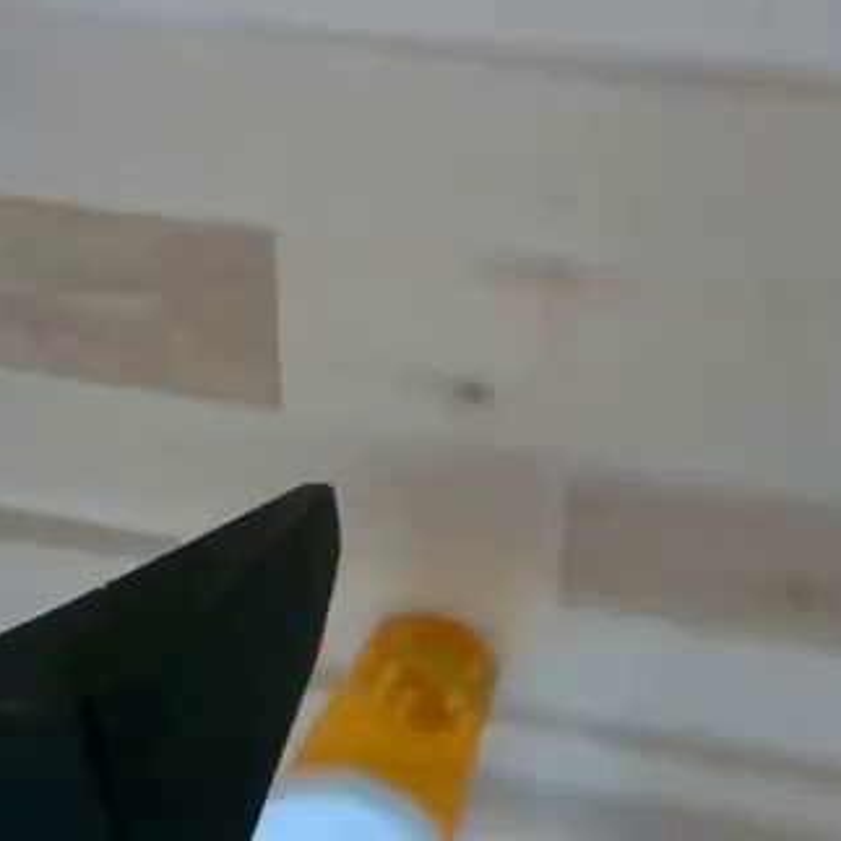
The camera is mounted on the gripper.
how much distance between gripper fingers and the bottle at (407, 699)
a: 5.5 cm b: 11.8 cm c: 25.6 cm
b
